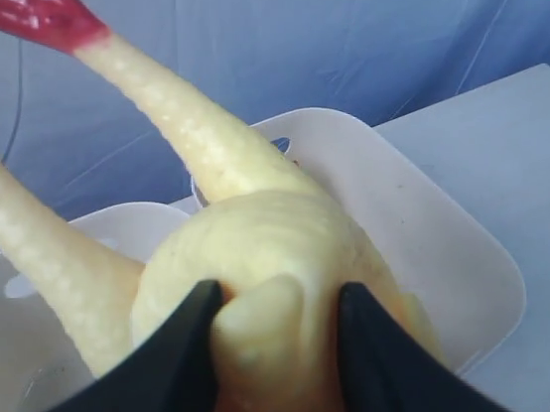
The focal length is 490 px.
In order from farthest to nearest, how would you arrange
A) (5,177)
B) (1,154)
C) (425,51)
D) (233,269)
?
(425,51) > (1,154) > (5,177) > (233,269)

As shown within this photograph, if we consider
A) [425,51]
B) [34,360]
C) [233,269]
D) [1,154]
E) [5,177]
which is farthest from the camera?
[425,51]

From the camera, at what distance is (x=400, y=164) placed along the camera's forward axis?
1.424 feet

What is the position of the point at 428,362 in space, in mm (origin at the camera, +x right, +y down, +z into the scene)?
(25, 26, 83)

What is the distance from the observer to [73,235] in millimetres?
146

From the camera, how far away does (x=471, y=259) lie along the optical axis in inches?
15.72

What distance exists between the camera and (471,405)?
7.0 centimetres

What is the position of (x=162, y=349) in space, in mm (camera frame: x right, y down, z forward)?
(-19, 25, 85)

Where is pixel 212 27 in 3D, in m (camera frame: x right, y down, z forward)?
(-0.072, -0.207, 0.561)

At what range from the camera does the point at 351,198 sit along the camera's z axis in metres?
0.497

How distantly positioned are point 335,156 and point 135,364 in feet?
1.376

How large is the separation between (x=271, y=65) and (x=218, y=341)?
1.949ft

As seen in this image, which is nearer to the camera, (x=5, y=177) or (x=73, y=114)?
(x=5, y=177)

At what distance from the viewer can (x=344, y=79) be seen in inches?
29.65

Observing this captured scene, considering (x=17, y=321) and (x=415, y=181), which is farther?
(x=415, y=181)

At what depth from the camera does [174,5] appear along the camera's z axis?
51.6cm

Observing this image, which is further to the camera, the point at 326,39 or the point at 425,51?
the point at 425,51

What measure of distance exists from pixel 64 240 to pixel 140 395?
0.275 ft

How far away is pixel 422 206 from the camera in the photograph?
42.9 centimetres

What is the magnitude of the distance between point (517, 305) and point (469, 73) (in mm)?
703

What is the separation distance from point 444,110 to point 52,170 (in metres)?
0.550

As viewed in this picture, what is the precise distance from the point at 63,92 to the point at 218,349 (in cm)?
50.2

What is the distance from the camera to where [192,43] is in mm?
563
